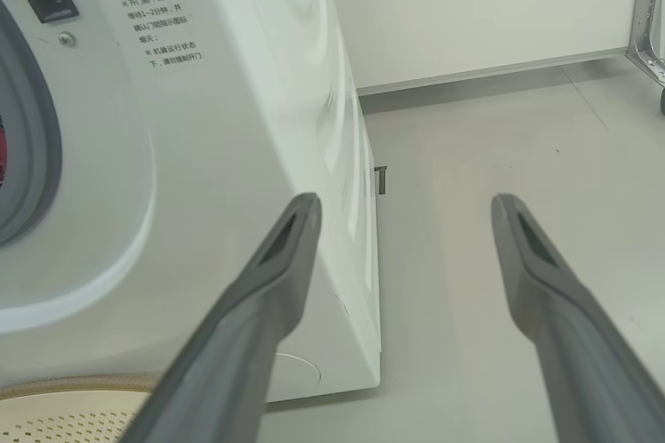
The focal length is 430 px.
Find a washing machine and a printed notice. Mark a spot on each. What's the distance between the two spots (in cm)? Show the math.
Washing machine: pixel (91, 108), depth ≈ 25.7 cm
Printed notice: pixel (154, 17), depth ≈ 21.2 cm
Difference in the image plane ≈ 7.1 cm
Depth difference = 25.7 - 21.2 = 4.5 cm
Total distance = √(difference in the image plane² + depth difference²) = √(7.1² + 4.5²) = 8.4 cm
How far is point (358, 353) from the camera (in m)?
0.42
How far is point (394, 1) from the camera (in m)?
0.78
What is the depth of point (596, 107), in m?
0.85
